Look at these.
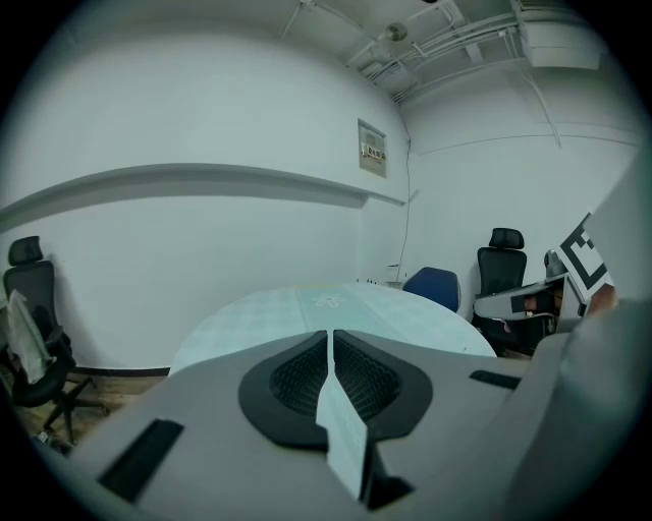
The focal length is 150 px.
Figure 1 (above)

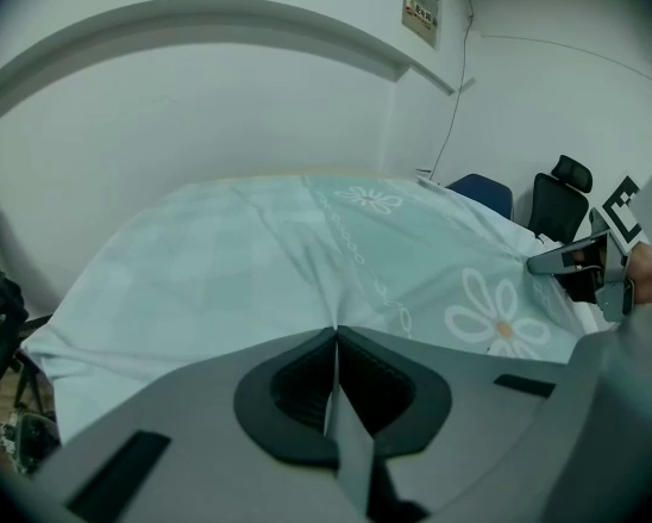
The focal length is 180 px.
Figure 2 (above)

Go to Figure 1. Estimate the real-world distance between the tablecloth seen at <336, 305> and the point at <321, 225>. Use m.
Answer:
0.82 m
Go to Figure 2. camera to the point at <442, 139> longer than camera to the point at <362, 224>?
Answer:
yes
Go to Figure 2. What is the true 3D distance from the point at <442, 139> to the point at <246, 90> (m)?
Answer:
1.60 m
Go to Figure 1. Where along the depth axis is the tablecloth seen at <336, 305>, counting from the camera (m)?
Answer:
0.62 m
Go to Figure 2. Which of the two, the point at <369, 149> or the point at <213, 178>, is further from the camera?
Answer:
the point at <369, 149>
